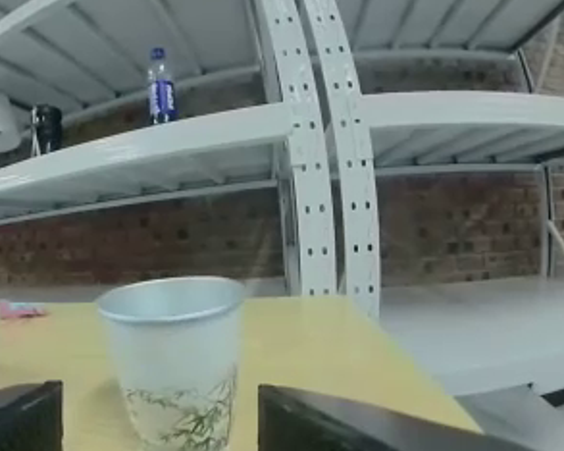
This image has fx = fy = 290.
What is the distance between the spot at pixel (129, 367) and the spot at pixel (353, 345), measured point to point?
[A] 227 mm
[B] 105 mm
[A]
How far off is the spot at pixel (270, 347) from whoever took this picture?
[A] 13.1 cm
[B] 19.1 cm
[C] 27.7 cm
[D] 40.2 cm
[C]
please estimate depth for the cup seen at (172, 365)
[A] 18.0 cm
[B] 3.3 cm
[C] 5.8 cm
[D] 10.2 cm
[D]
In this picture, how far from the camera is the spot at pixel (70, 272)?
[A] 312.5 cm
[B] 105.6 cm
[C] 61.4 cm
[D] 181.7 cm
[B]
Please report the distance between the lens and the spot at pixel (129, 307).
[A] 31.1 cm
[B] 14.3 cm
[B]
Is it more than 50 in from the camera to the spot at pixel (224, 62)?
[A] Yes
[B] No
[B]
